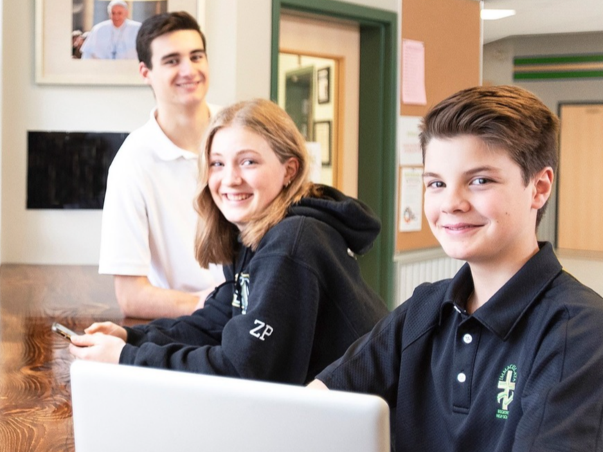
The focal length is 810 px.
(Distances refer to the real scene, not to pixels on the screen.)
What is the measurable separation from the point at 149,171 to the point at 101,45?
4.23ft

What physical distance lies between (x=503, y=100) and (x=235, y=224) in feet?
2.62

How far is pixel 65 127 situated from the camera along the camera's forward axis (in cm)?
347

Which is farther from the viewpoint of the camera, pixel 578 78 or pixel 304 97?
pixel 578 78

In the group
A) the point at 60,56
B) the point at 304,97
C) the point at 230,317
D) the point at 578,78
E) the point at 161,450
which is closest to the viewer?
the point at 161,450

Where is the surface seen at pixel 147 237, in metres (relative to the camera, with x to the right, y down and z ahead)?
(-0.45, 0.03, 2.36)

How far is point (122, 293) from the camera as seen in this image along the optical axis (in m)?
2.29

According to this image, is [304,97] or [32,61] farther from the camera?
[304,97]

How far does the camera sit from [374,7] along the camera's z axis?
421cm

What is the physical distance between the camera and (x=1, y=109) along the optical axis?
338cm

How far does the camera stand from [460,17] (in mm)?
4656

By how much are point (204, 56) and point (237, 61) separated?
1.04 m

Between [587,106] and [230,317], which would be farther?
[587,106]

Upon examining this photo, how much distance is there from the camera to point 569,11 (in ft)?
30.8

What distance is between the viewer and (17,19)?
3394 mm

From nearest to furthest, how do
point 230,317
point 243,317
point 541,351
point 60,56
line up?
1. point 541,351
2. point 243,317
3. point 230,317
4. point 60,56

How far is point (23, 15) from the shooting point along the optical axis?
340 cm

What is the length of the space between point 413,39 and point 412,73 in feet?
0.58

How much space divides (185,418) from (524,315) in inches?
19.3

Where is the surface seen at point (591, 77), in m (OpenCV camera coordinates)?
(4.28, -2.19, 12.00)

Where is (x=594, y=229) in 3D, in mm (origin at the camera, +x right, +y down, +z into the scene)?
(4499, 54, 12483)

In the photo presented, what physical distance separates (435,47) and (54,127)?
2176 mm

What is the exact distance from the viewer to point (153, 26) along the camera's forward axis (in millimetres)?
2537
